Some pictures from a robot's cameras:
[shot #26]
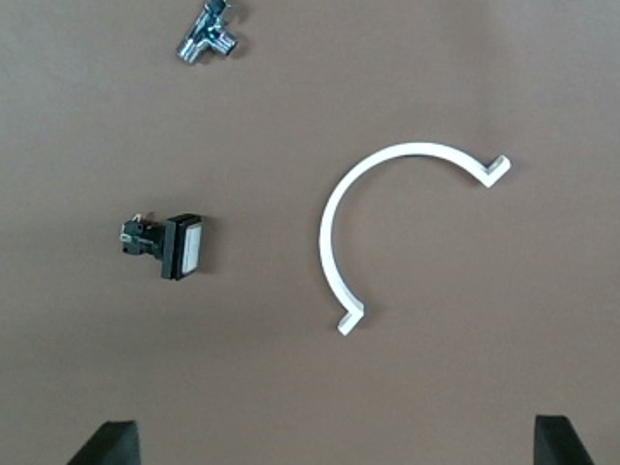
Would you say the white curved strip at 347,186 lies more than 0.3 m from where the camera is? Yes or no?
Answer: Yes.
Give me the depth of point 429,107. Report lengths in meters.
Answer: 0.539
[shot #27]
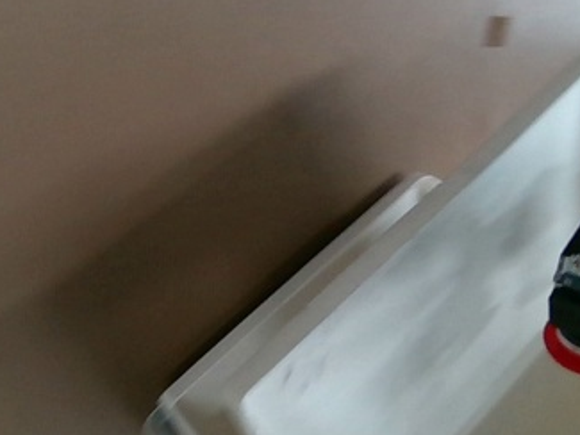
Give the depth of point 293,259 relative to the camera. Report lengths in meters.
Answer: 0.476
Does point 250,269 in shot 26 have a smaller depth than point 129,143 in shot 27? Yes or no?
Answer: No.
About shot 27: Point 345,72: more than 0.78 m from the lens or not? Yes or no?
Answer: No.
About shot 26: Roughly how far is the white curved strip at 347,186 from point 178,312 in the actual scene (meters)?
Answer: 0.186
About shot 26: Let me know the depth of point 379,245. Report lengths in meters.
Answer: 0.569
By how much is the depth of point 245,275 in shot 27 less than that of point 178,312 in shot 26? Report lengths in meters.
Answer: 0.156
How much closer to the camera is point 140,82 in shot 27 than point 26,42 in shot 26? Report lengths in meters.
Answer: 0.225
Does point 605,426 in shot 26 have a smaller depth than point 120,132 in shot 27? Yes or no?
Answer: No.
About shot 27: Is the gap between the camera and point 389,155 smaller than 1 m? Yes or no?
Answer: Yes.
